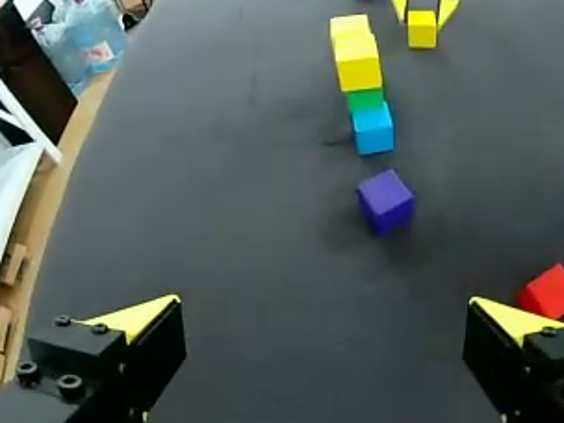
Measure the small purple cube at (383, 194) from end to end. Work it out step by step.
True size ≈ 3.9 cm
Opposite edges: (376, 177), (398, 226)
Size in the image = √((398 - 376)² + (226 - 177)²) = 54 px
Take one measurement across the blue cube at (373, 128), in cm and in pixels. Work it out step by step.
True size ≈ 3.7 cm
Opposite edges: (370, 109), (377, 153)
Size in the image = √((377 - 370)² + (153 - 109)²) = 45 px
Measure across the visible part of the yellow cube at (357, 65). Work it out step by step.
True size ≈ 4.3 cm
Opposite edges: (353, 34), (361, 89)
Size in the image = √((361 - 353)² + (89 - 34)²) = 56 px
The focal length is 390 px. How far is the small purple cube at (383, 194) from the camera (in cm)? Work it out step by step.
Depth = focal length · true size / size in the image = 390 · 3.9 / 54 = 28.2 cm
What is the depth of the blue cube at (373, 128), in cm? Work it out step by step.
Depth = focal length · true size / size in the image = 390 · 3.7 / 45 = 32.1 cm
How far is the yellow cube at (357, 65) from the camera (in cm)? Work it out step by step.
Depth = focal length · true size / size in the image = 390 · 4.3 / 56 = 29.9 cm
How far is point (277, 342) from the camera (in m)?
0.243
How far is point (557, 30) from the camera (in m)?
0.401
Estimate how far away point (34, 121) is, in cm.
148.0
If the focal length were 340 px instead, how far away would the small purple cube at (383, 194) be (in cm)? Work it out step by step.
Depth = focal length · true size / size in the image = 340 · 3.9 / 54 = 24.6 cm
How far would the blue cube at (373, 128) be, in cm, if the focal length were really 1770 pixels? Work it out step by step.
Depth = focal length · true size / size in the image = 1770 · 3.7 / 45 = 145.5 cm
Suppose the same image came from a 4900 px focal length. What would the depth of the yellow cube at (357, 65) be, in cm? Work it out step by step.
Depth = focal length · true size / size in the image = 4900 · 4.3 / 56 = 376.2 cm
